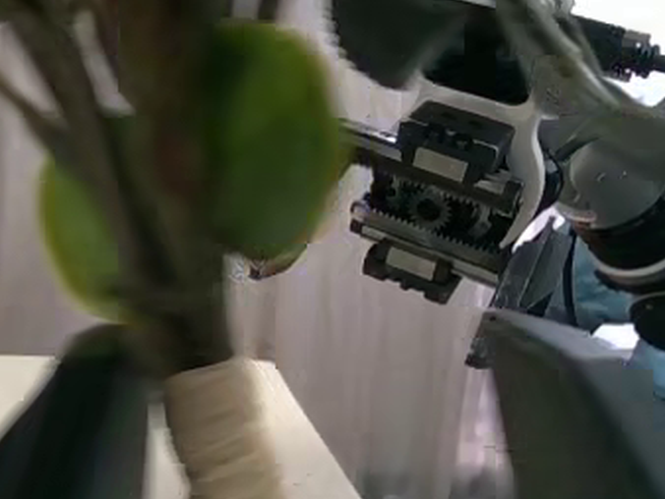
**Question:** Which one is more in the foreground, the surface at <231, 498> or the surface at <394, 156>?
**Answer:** the surface at <231, 498>

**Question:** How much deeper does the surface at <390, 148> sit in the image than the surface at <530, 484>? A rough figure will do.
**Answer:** ~8 inches

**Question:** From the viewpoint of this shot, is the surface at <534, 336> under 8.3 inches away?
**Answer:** yes

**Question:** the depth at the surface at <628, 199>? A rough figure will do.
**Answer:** ~16 inches

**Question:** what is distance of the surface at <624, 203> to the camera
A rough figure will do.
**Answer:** ~16 inches

